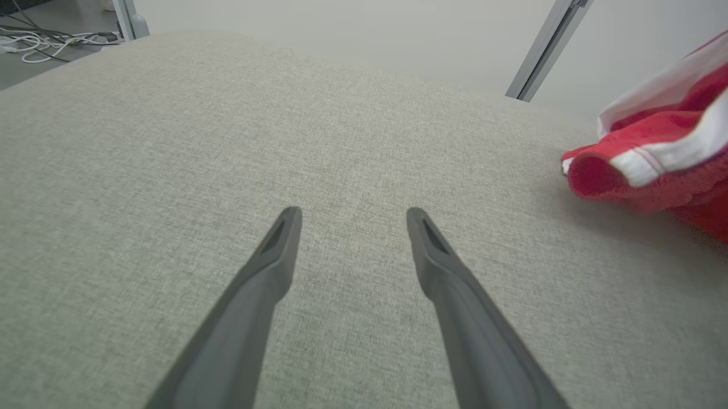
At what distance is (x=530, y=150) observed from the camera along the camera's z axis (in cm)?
26.1

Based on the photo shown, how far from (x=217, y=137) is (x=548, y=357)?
0.793 feet

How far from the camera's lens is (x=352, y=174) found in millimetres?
195

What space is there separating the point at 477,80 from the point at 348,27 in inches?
12.50

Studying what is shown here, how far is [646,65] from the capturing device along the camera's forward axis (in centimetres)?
56.1

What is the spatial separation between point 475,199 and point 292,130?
0.479 feet

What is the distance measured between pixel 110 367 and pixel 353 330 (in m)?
0.102

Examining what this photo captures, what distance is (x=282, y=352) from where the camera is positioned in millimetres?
121

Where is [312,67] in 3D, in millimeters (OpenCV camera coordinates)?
(-61, -148, 324)

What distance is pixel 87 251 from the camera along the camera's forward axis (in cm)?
13.6

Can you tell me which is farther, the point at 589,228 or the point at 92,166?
the point at 589,228

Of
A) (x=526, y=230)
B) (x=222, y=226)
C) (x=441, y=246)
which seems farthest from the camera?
(x=526, y=230)

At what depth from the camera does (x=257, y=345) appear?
0.068 metres

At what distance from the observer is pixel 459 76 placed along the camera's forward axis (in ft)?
2.119

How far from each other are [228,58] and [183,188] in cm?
20.9

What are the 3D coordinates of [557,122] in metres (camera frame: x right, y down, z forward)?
(0.230, -0.087, 0.332)

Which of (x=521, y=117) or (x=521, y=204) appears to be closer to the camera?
(x=521, y=204)

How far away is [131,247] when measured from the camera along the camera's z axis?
14.0cm

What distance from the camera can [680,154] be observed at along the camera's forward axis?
0.143 metres

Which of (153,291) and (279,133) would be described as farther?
(279,133)

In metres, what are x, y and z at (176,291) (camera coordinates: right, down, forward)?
(-0.089, 0.046, 0.131)

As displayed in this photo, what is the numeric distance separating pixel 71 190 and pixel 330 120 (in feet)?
0.577

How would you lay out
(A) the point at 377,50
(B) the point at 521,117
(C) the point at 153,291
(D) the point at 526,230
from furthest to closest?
(A) the point at 377,50
(B) the point at 521,117
(D) the point at 526,230
(C) the point at 153,291
